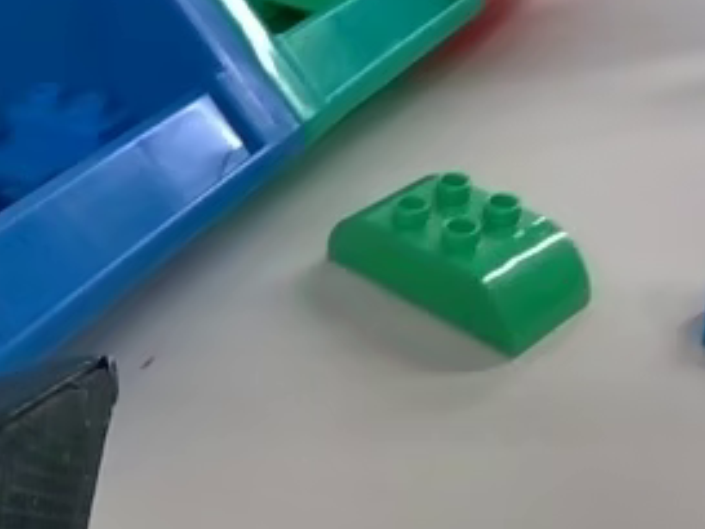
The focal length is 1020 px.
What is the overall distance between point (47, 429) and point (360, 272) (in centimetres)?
18.3

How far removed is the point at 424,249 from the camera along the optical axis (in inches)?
9.66

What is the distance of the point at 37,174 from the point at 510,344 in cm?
13.5

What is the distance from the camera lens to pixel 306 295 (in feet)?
0.862

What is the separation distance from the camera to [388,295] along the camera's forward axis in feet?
0.853

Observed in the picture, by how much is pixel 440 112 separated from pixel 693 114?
84 mm

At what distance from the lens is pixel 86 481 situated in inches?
3.68

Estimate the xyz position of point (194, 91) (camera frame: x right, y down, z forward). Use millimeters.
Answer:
(-39, -43, 260)

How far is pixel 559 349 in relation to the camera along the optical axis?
0.784 ft

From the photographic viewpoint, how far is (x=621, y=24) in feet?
1.338

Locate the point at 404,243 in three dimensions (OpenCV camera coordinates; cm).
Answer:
(1.3, -0.5, 25.0)

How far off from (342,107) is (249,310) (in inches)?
2.68

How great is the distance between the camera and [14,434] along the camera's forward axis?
7.7 centimetres

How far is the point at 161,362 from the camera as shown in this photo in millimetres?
244

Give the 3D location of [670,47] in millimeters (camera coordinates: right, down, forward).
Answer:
(120, -82, 386)

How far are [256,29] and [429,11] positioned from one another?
3.33 inches

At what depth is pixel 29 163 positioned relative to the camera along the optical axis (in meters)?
0.282
